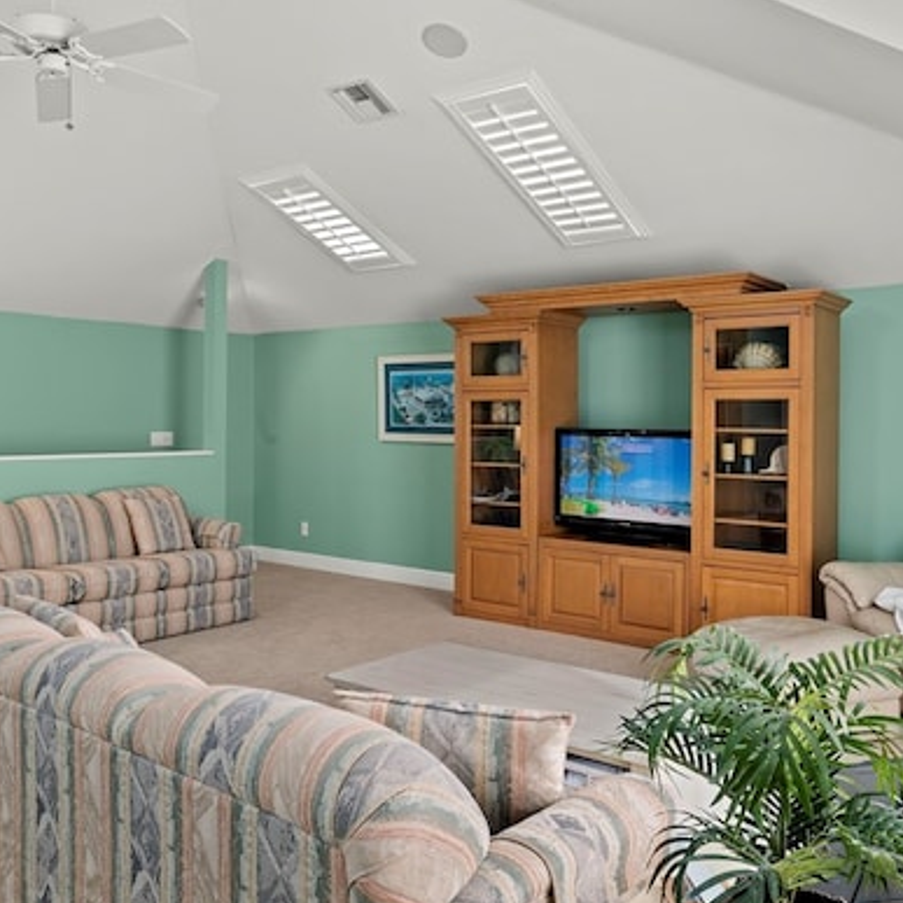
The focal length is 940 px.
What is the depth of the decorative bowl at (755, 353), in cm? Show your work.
Endpoints: (732, 362), (784, 362)
Actual span ≈ 27.9 cm
Apparent span = 784 − 732 = 52 px
Depth = focal length × actual span ÷ apparent span = 940 × 27.9 ÷ 52 = 504.3 cm
